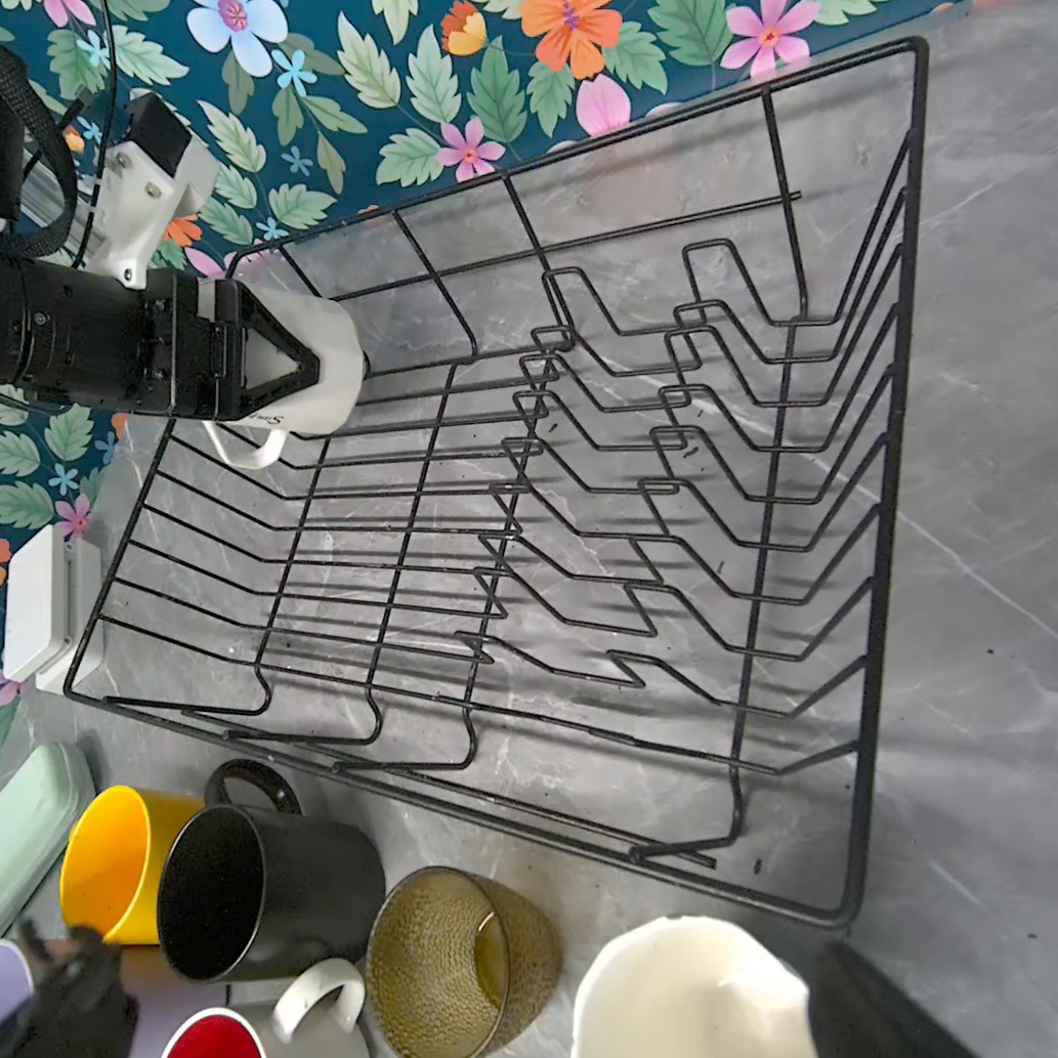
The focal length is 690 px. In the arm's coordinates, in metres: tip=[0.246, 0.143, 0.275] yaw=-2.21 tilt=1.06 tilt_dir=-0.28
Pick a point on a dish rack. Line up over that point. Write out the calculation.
Dish rack: at (534, 603)
Spot straight below the gripper: (786, 976)
Error right in the picture ≈ -0.100 m
Error up in the picture ≈ 0.188 m
Picture right, in the arm's axes = (cos(yaw), sin(yaw)) = (cos(-2.21), sin(-2.21)) = (-0.597, -0.803)
Picture up, in the arm's axes = (-sin(yaw), cos(yaw)) = (0.803, -0.597)
Move = error right × picture right + error up × picture up = -0.100 × (-0.597, -0.803) + 0.188 × (0.803, -0.597) = (0.211, -0.032) m
New position = tip + move = (0.246, 0.143) + (0.211, -0.032) = (0.457, 0.111) m
Length of the move = √(0.211² + (-0.032)²) = 0.213 m
Already lined up (within 0.02 m)? 0.213 ≥ 0.02, so no
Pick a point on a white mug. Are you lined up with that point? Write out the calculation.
White mug: at (308, 412)
Spot straight below the gripper: (786, 976)
Error right in the picture ≈ -0.192 m
Error up in the picture ≈ 0.290 m
Picture right, in the arm's axes = (cos(yaw), sin(yaw)) = (cos(-2.21), sin(-2.21)) = (-0.597, -0.803)
Picture up, in the arm's axes = (-sin(yaw), cos(yaw)) = (0.803, -0.597)
Move = error right × picture right + error up × picture up = -0.192 × (-0.597, -0.803) + 0.290 × (0.803, -0.597) = (0.347, -0.019) m
New position = tip + move = (0.246, 0.143) + (0.347, -0.019) = (0.593, 0.124) m
Length of the move = √(0.347² + (-0.019)²) = 0.348 m
Lined up (within 0.02 m)? 0.348 ≥ 0.02, so no
